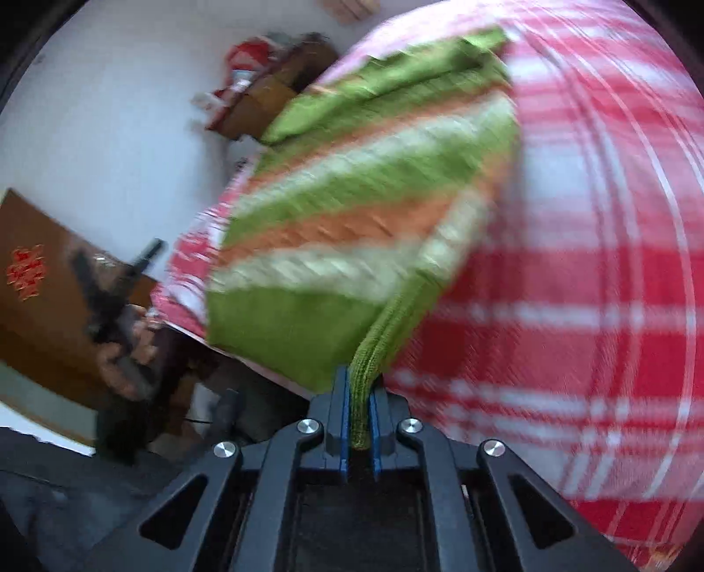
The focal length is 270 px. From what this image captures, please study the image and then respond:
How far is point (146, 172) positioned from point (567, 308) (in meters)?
2.170

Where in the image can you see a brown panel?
[45, 284]

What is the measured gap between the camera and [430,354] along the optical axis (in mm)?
137

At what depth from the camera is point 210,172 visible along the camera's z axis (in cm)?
168.2

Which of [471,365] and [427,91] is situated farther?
[427,91]

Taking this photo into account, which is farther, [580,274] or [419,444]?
[580,274]

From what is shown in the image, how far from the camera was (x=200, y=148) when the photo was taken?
1.573 metres

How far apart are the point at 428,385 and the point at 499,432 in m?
0.045

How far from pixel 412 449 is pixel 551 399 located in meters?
0.071

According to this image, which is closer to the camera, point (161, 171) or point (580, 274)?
point (580, 274)

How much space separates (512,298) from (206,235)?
51.9cm

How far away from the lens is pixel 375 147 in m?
0.223

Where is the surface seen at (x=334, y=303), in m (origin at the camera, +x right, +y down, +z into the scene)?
(-0.014, 0.000, 0.182)

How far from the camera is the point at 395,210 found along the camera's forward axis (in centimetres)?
17.9

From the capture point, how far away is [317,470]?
0.217 feet

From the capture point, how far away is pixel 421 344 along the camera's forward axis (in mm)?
141

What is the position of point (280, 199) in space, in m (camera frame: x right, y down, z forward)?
(-0.091, -0.127, 0.305)

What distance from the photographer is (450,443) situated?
75 mm
